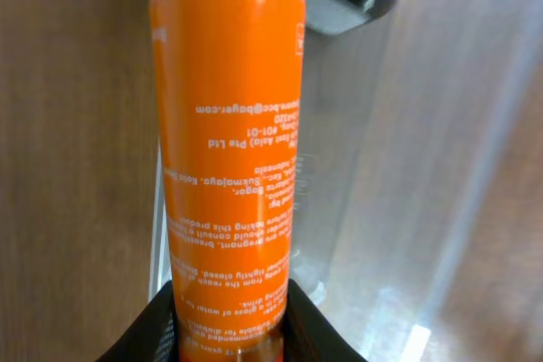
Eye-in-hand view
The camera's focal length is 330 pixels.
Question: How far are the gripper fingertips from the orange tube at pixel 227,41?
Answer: about 70 mm

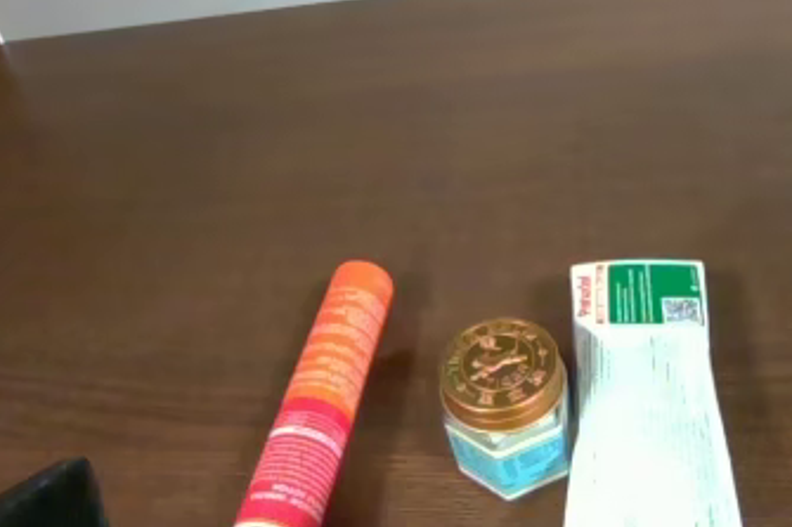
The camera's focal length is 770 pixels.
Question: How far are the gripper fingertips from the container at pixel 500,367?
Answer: about 148 mm

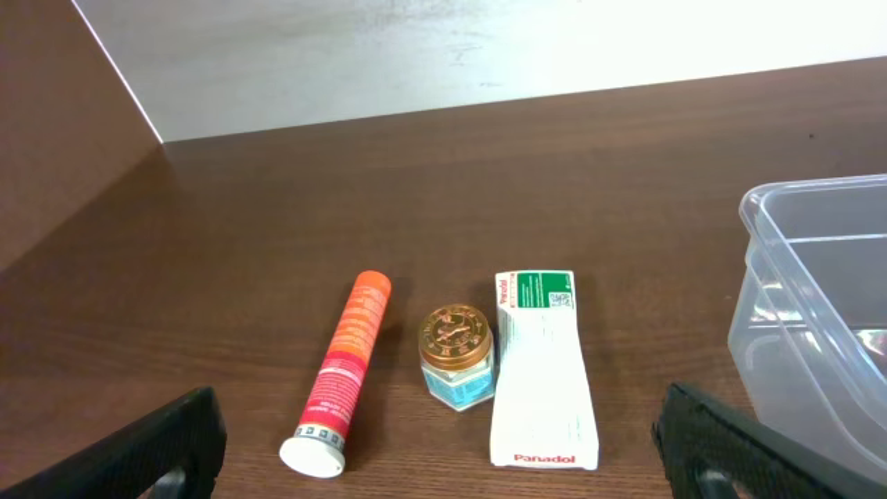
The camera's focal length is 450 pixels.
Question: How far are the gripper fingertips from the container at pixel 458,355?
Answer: about 141 mm

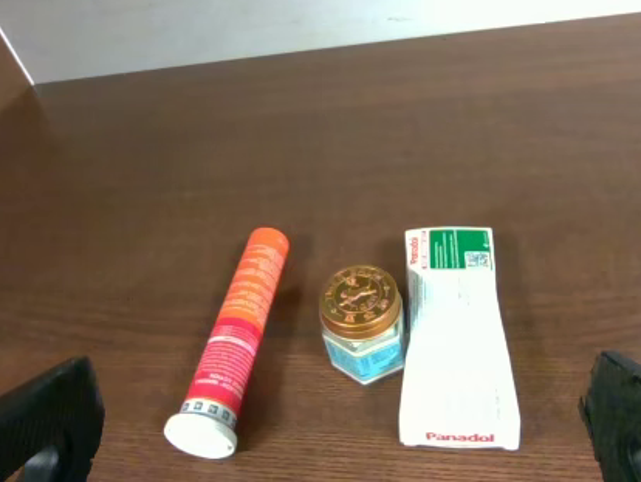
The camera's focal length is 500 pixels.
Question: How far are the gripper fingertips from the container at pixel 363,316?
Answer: about 143 mm

